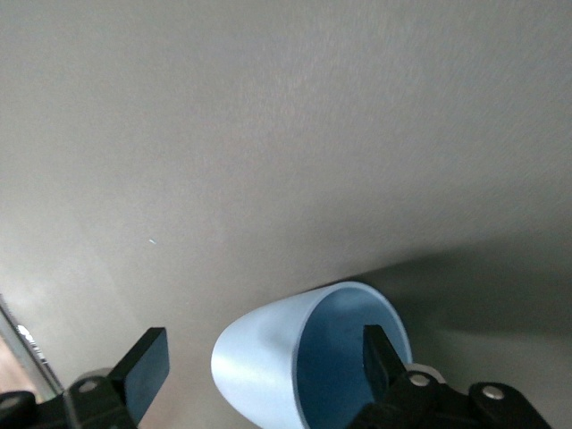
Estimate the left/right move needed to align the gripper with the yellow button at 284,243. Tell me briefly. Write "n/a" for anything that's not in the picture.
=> n/a
